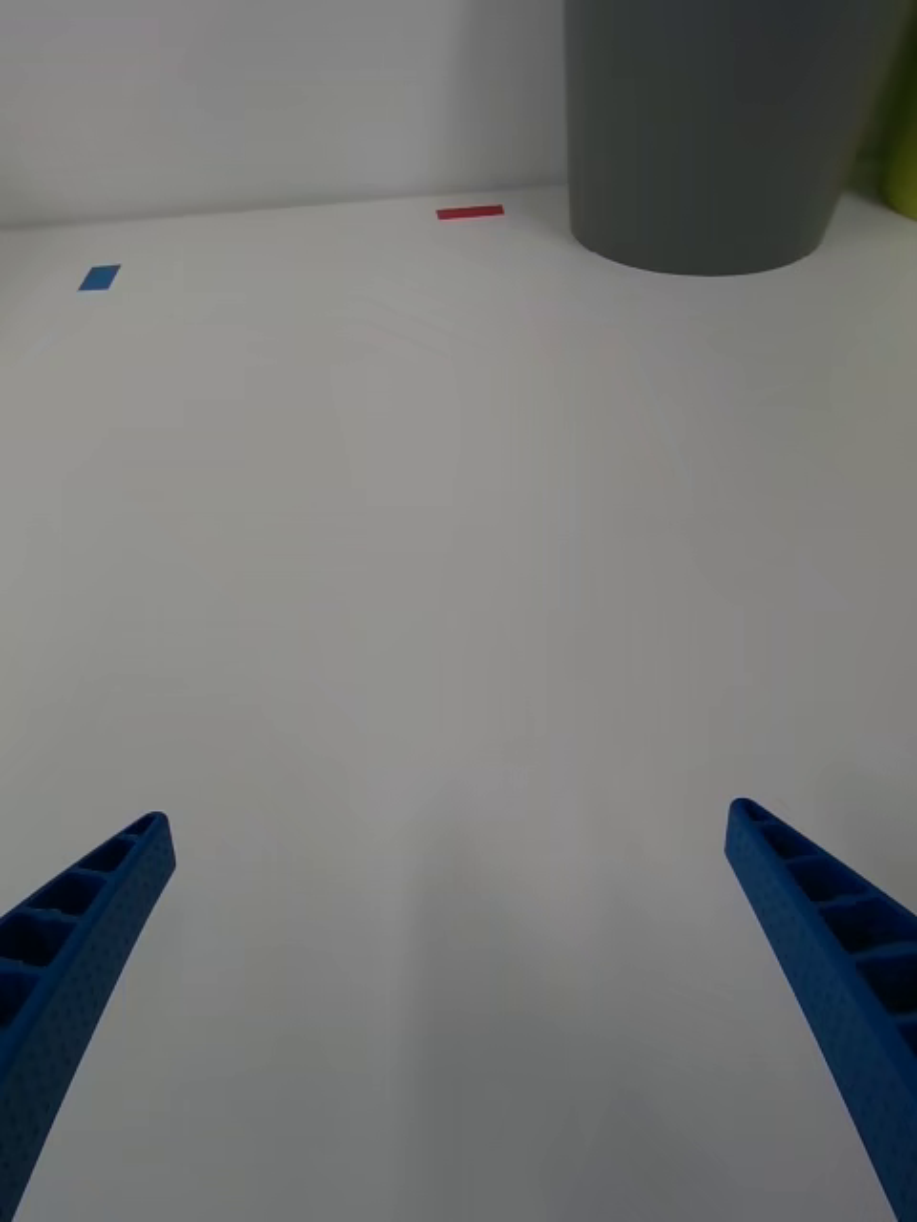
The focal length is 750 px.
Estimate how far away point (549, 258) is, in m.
0.455
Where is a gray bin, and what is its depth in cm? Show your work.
Pixel: (707, 132)
Edges: (568, 138), (866, 138)
Span in the image = 866 − 568 = 298 px
True span ≈ 16.2 cm
Distance from the camera = focal length × true span / span in the image = 750 × 16.2 / 298 = 40.8 cm
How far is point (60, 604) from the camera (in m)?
0.265
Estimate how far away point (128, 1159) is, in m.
0.150
